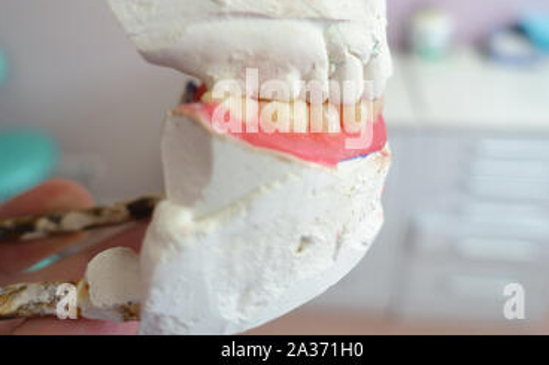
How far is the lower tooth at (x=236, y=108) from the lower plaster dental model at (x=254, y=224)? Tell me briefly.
Somewhere around 24 mm.
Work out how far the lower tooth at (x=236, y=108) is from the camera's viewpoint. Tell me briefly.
Somewhere near 125 mm.
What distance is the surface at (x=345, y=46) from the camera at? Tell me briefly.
Estimated at 127 mm.
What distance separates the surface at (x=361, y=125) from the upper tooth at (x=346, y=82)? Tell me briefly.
roughly 11 mm
